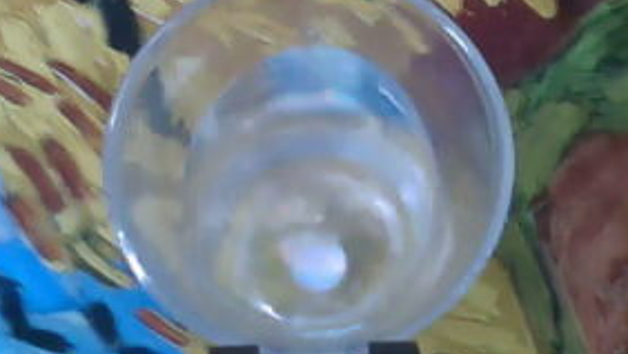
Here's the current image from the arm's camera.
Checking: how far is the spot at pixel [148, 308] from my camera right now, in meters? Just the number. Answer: 0.414
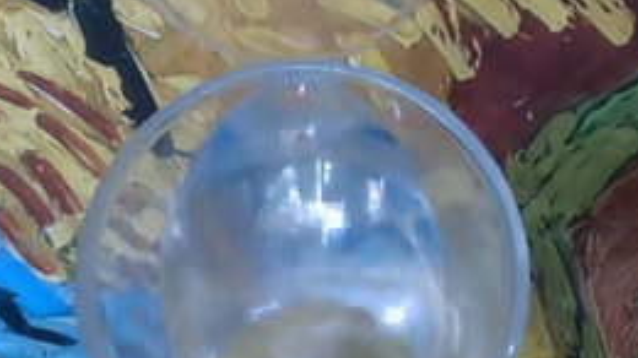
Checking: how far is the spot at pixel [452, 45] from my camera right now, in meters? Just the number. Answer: 0.363
